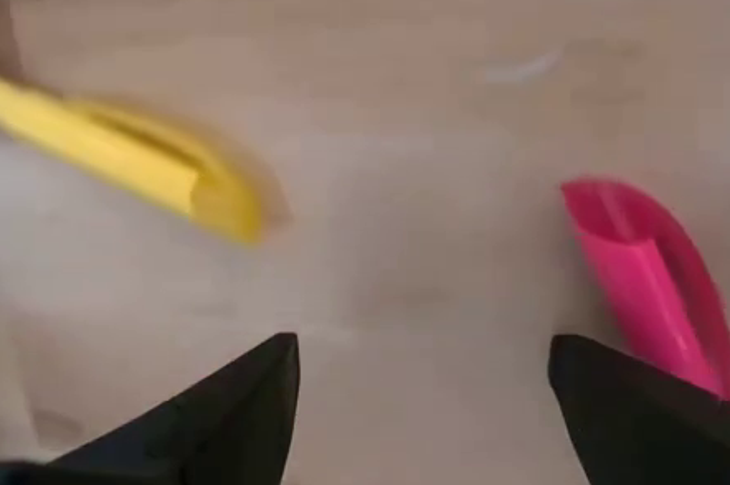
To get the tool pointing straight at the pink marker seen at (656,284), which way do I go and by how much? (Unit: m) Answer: You'd go 0.040 metres to the right and 0.019 metres up.
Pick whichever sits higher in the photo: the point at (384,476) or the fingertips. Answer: The fingertips are higher in the photo.
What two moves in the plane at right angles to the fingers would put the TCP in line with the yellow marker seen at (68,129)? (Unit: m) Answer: That's 0.082 metres to the left and 0.044 metres up.
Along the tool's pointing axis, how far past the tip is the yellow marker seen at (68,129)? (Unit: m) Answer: Roughly 0.027 metres.
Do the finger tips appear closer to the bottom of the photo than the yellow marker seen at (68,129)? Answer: Yes.
